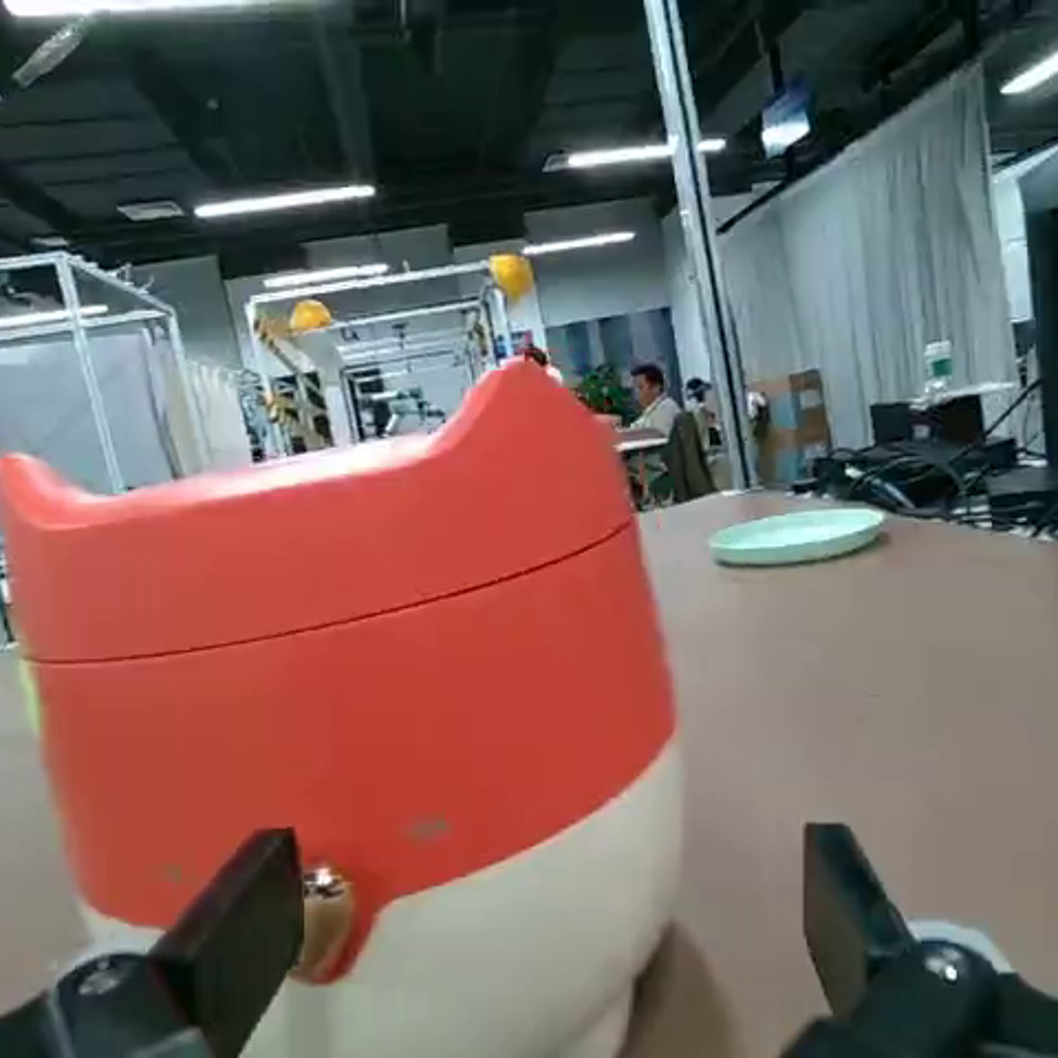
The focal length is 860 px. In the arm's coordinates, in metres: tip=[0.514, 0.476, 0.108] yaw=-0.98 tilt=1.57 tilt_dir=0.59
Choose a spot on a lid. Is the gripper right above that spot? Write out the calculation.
Lid: at (340, 543)
Where the gripper would land: below the picture
Offset right in the picture ≈ -0.036 m
Offset up in the picture ≈ 0.023 m
Picture right, in the arm's axes = (cos(yaw), sin(yaw)) = (cos(-0.98), sin(-0.98)) = (0.557, -0.830)
Picture up, in the arm's axes = (-sin(yaw), cos(yaw)) = (0.830, 0.557)
Move = offset right × picture right + offset up × picture up = -0.036 × (0.557, -0.830) + 0.023 × (0.830, 0.557) = (-0.001, 0.043) m
New position = tip + move = (0.514, 0.476) + (-0.001, 0.043) = (0.513, 0.519) m
Distance to move = √((-0.001)² + 0.043²) = 0.043 m
Lined up (within 0.02 m)? 0.043 ≥ 0.02, so no
